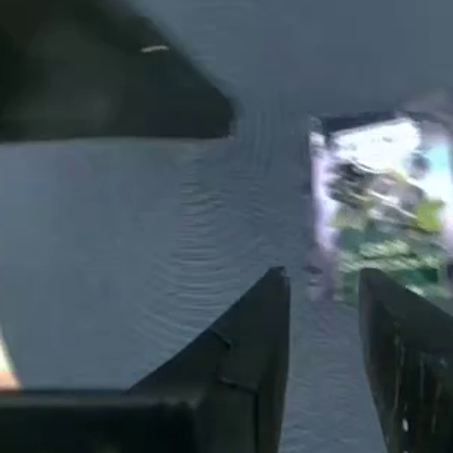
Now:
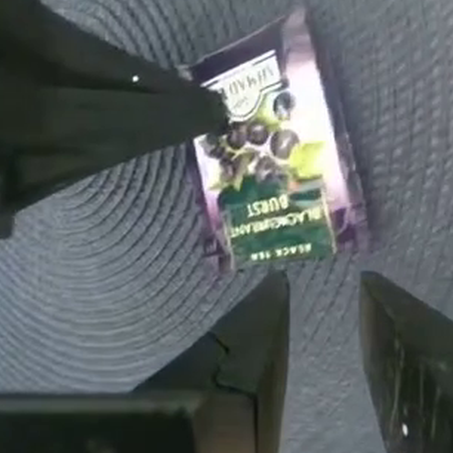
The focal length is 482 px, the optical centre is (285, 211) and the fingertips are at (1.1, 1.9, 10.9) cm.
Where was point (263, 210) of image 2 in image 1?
[378, 252]
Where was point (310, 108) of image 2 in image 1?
[442, 173]
